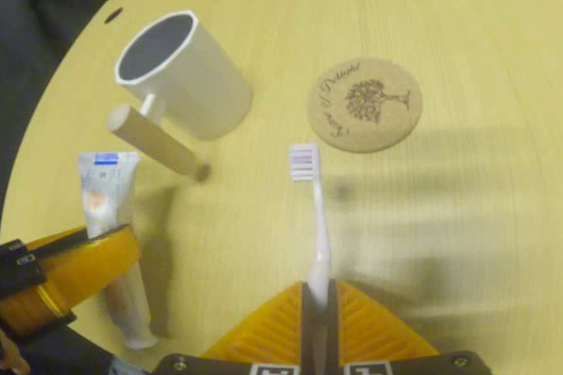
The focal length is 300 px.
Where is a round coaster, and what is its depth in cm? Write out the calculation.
Location: (365, 99)
Endpoints: (307, 105), (422, 105)
Span in pixels = 422 - 307 = 115 px
True span ≈ 9.3 cm
Depth = focal length * true span / span in pixels = 300 * 9.3 / 115 = 24.3 cm
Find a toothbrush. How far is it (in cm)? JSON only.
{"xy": [302, 153], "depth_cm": 16.3}
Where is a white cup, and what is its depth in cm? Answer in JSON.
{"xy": [177, 70], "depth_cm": 17.4}
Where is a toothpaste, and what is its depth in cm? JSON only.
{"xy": [105, 167], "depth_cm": 16.0}
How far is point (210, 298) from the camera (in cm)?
20.0
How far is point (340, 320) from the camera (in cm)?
10.5
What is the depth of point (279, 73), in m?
0.27
